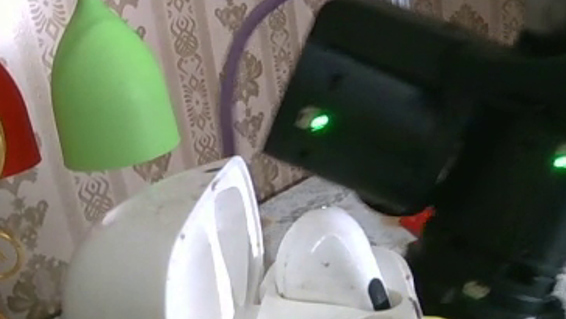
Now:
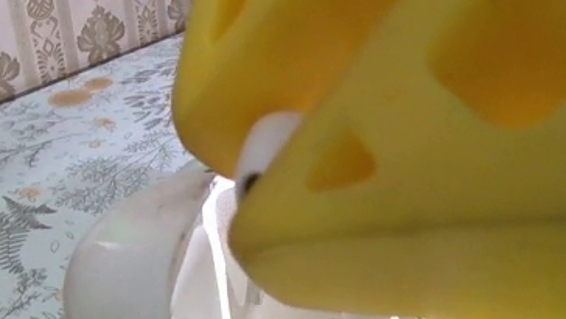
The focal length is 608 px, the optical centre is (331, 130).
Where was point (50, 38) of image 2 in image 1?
hidden
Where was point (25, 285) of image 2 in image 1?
out of view
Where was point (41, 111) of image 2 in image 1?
hidden
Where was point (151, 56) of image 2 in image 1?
[303, 193]
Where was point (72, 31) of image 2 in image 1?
hidden
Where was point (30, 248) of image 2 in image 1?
out of view
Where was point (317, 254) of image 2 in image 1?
out of view
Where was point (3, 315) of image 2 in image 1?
out of view
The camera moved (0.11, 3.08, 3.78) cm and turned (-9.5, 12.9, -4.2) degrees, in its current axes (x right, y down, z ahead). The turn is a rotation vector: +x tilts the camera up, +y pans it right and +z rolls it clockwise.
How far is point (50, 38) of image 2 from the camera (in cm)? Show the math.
Match in image 1: hidden, so can't triangulate
Depth by eye ≈ 63.3 cm
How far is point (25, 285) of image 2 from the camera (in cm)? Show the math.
Match in image 1: out of view, so can't triangulate
Depth by eye ≈ 37.2 cm
